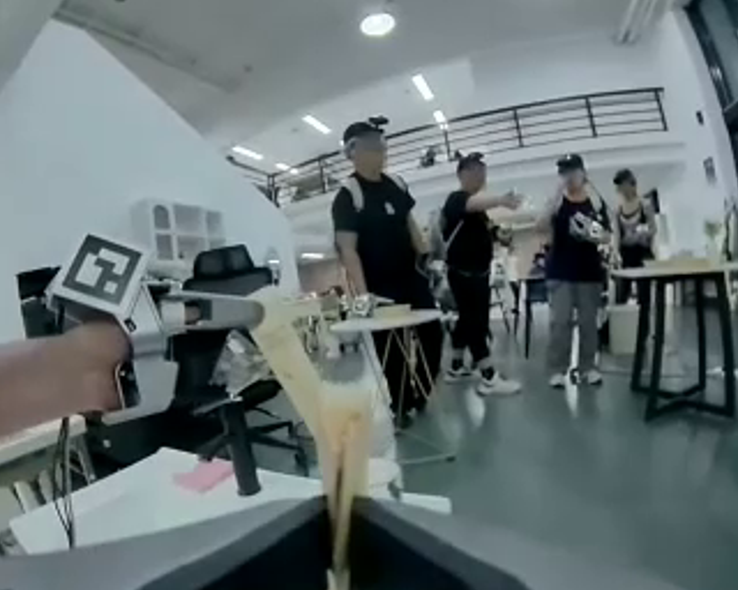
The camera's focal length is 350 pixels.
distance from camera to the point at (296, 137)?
About 811 centimetres.
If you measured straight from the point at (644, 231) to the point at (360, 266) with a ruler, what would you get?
Looks like 274 centimetres.
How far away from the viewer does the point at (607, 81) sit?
I'd estimate 492 centimetres.
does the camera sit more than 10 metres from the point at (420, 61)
no
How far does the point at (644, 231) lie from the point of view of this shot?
About 275 centimetres.
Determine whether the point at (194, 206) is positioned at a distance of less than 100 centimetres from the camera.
no
